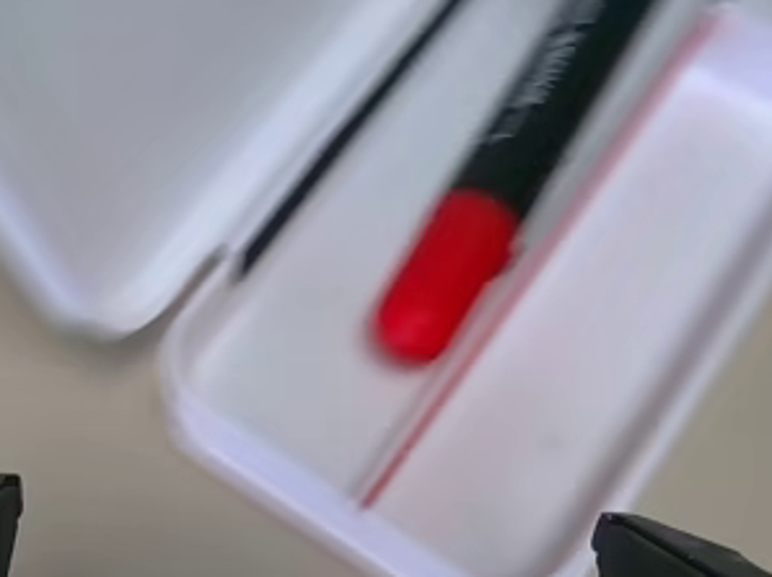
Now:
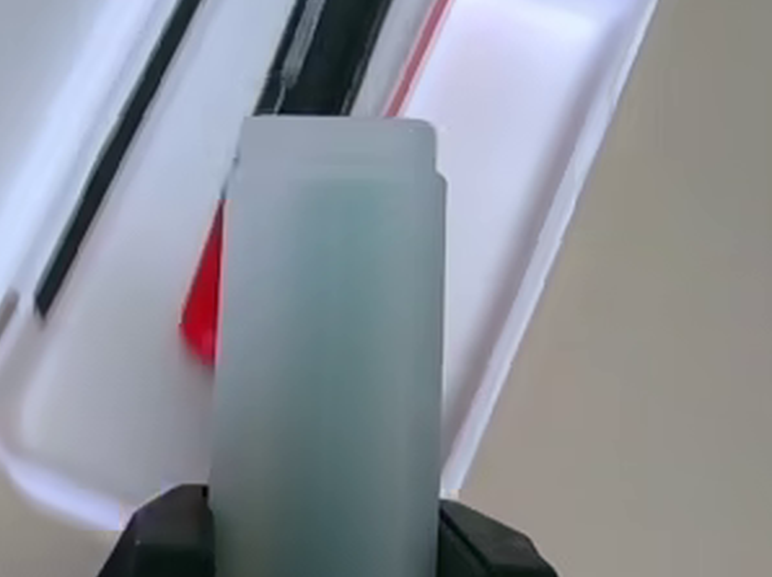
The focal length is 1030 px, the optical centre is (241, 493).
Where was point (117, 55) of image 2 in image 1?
[362, 57]
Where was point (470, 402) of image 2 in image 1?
[639, 437]
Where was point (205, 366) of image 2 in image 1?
[389, 360]
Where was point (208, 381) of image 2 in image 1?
[388, 375]
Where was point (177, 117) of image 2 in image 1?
[403, 125]
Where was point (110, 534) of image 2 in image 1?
[265, 487]
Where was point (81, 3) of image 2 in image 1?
[342, 2]
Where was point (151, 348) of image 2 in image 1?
[339, 325]
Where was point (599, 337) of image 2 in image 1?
out of view
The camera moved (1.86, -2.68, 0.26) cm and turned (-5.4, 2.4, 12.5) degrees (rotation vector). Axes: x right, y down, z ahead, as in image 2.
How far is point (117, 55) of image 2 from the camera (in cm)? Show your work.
Same point in image 1: (362, 57)
Lens distortion: small
Without the rotation = (362, 57) rotated by (5.4, -2.4, -12.5) degrees = (211, -73)
Shift in y = -73 - 55 = -128 px
Pixels from centre = -73 - 493 = -566 px
Depth = (focal length * move down - pixels from centre * move ahead) / shift = (1030 * (-2.68) - (-566) * 0.26) / (-128) = (-2760.4 - (-147.16)) / (-128) = -2613.24 / (-128) = 20.4 cm
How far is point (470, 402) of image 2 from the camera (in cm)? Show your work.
Same point in image 1: (639, 437)
Lens distortion: small
Without the rotation = (639, 437) rotated by (5.4, -2.4, -12.5) degrees = (564, 261)
Shift in y = 261 - 402 = -141 px
Pixels from centre = 261 - 493 = -232 px
Depth = (focal length * move down - pixels from centre * move ahead) / shift = (1030 * (-2.68) - (-232) * 0.26) / (-141) = (-2760.4 - (-60.32)) / (-141) = -2700.08 / (-141) = 19.1 cm
